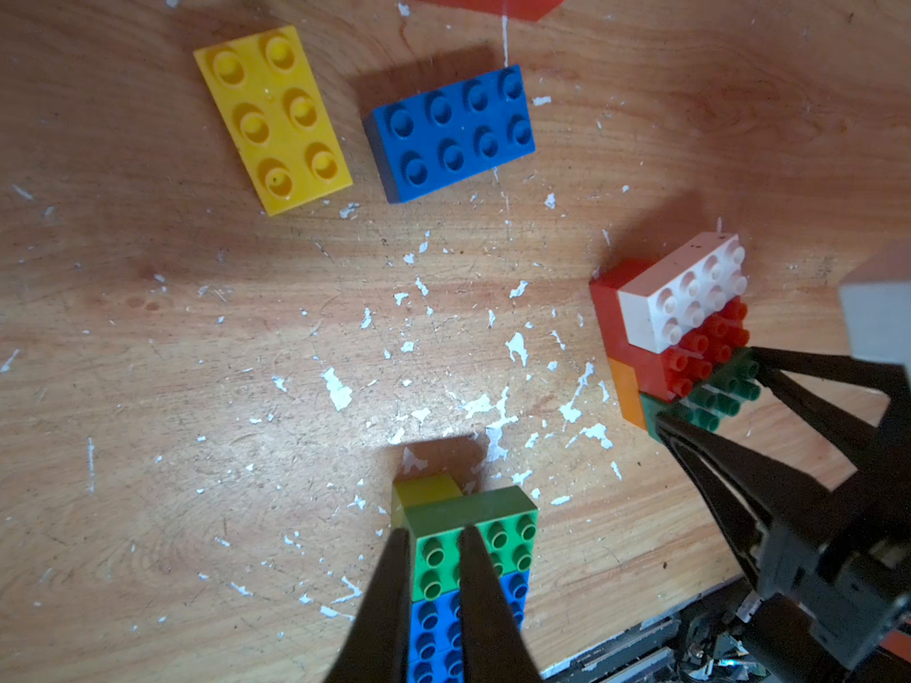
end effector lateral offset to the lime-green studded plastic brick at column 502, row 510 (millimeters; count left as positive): -33
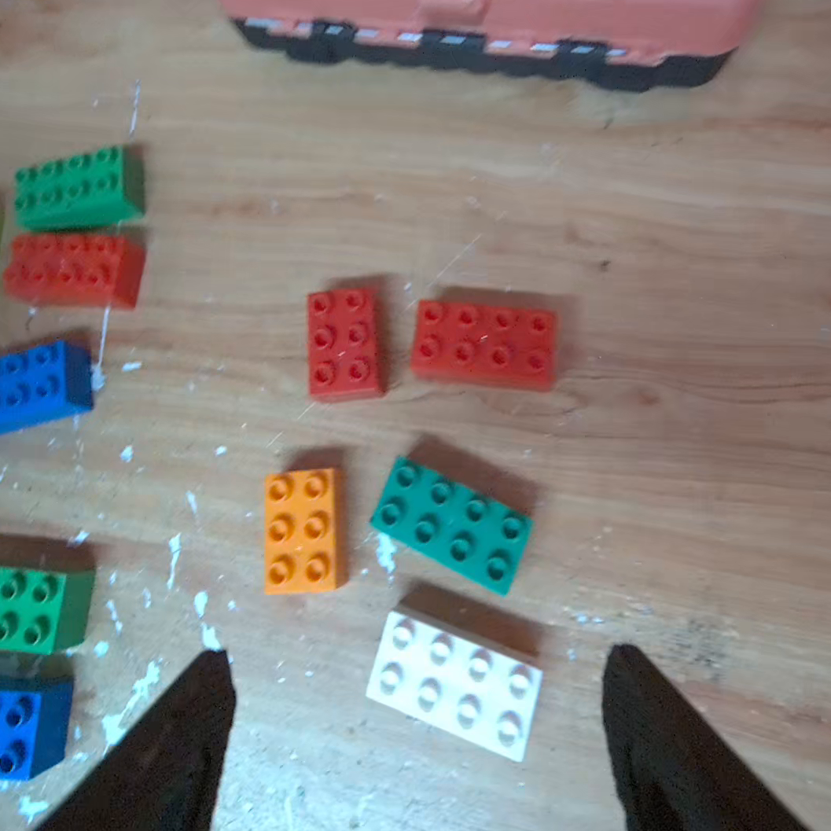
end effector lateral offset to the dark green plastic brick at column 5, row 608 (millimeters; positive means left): 191
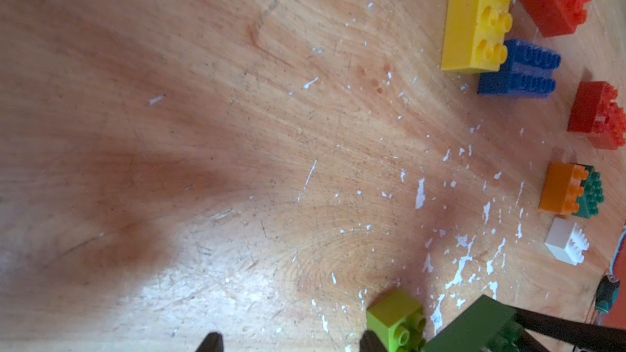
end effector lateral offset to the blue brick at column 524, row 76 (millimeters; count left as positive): -154
